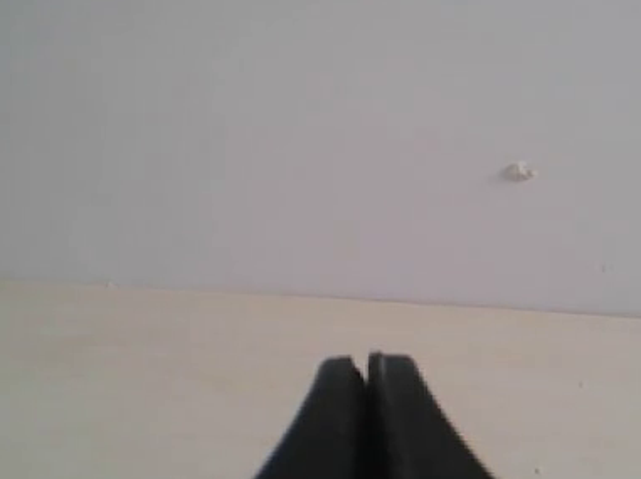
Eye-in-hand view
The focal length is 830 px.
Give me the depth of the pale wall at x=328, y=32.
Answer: 603 mm
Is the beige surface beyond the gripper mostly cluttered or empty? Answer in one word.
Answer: Empty
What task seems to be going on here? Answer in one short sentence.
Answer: No clear task can be made out, as the gripper is just pointing out over a bare surface.
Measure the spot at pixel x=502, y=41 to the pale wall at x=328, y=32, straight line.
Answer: 128 mm
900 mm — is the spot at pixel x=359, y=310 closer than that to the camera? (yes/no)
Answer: Yes
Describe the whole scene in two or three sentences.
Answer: A plain, light beige surface stretches out in front of a pale greyish wall, which has a small whitish lump or mark on its right side. Two dark gripper fingers reach in from the bottom of the view. A few tiny dark specks are visible on the right side of the surface.
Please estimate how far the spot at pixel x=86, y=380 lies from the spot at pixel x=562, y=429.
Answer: 324 mm
